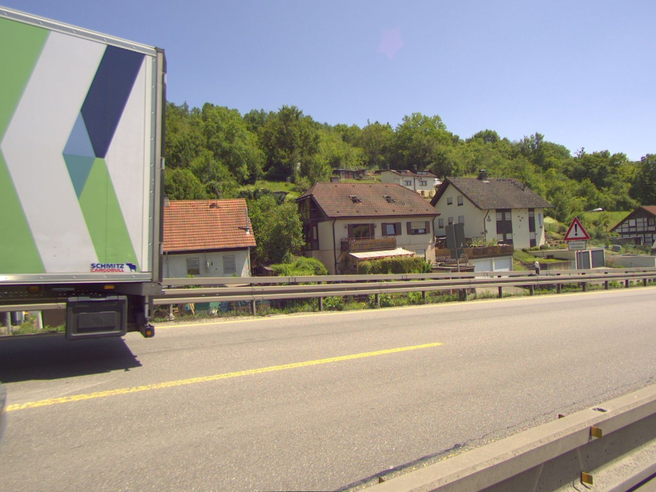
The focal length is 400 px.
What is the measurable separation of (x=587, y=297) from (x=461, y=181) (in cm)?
4650

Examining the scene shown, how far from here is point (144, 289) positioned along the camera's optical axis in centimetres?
252

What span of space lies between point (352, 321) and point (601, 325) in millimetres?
5204

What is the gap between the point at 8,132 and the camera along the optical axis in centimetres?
416

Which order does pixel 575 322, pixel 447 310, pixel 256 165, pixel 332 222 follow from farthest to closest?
pixel 256 165 → pixel 332 222 → pixel 447 310 → pixel 575 322

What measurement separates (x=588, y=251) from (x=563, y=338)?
5209 centimetres

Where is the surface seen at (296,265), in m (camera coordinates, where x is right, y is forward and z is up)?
(-2.57, 32.41, -1.53)

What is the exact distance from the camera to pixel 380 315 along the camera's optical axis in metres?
9.44

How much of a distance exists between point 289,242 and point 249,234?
386 centimetres

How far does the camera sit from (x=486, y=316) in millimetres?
9786

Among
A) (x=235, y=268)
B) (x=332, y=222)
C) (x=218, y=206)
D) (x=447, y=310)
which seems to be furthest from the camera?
(x=332, y=222)

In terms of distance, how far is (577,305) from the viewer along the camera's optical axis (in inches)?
476

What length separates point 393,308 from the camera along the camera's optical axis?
35.6 ft

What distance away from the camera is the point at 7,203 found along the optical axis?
416cm

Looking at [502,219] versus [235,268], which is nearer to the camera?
[235,268]

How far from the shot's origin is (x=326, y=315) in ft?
31.3

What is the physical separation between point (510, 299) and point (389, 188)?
105 feet

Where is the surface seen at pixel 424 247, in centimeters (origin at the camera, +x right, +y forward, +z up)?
(989, 4221, -13)

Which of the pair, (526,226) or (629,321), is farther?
(526,226)

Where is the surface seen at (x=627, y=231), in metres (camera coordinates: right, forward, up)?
(55.25, 77.81, 2.56)

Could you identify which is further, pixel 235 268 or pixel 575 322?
pixel 235 268

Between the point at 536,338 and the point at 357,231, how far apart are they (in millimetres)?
36462

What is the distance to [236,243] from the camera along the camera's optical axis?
33.9 metres
